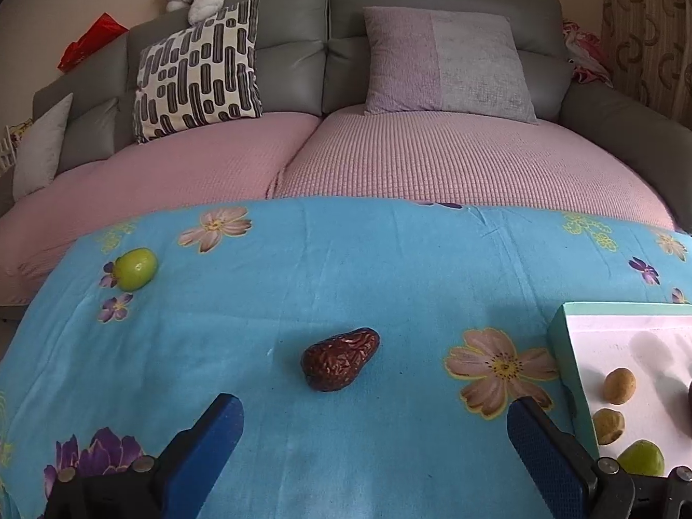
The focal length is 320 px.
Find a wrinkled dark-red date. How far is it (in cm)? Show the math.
Pixel: (340, 367)
Endpoints: (333, 336), (352, 381)
Size in pixels = √((352 − 333)² + (381 − 336)²) = 49 px
Real size ≈ 3.0 cm
Distance = focal length × real size ÷ size in pixels = 320 × 3.0 ÷ 49 = 19.6 cm
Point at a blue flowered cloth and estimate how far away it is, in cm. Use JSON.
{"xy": [368, 275], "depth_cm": 26.3}
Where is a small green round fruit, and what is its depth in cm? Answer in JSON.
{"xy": [134, 268], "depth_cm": 24.6}
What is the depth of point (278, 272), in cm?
26.5
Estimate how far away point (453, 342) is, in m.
0.220
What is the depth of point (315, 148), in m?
0.489
